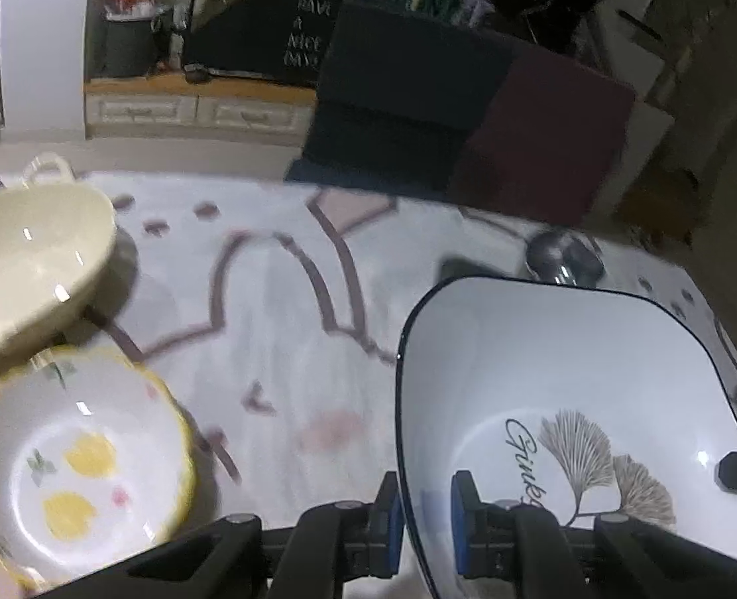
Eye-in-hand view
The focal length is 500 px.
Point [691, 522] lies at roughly 16.7 cm from the camera.
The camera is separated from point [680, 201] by 253.3 cm.
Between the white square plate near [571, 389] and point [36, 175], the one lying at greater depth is point [36, 175].
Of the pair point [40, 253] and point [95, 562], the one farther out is point [40, 253].
